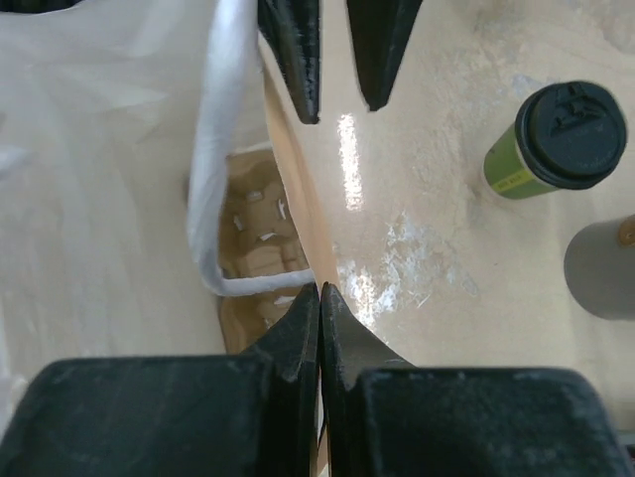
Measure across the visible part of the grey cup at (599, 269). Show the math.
Real span ≈ 9.5 cm
Edge pixels: (599, 223), (599, 316)
Apparent span = 316 - 223 = 93 px
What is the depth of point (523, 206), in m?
0.421
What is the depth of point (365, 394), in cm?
3.5
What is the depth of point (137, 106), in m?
0.399
